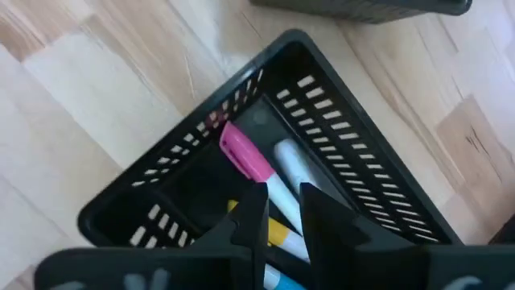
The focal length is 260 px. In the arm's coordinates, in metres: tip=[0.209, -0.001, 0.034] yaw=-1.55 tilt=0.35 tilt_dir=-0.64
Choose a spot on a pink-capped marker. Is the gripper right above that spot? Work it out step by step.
Pink-capped marker: pixel (257, 174)
Going straight down, the gripper lands at: (263, 174)
Gap right in the picture ≈ -0.004 m
Gap up in the picture ≈ 0.001 m
Picture right, in the arm's axes = (cos(yaw), sin(yaw)) = (cos(-1.55), sin(-1.55)) = (0.021, -1.000)
Picture up, in the arm's axes = (-sin(yaw), cos(yaw)) = (1.000, 0.021)
Move = gap right · picture right + gap up · picture up = -0.004 · (0.021, -1.000) + 0.001 · (1.000, 0.021) = (0.001, 0.004) m
Target = tip + move = (0.209, -0.001) + (0.001, 0.004) = (0.210, 0.003) m
Distance to move = √(0.001² + 0.004²) = 0.004 m
Lined up (within 0.02 m)? 0.004 < 0.02, so yes
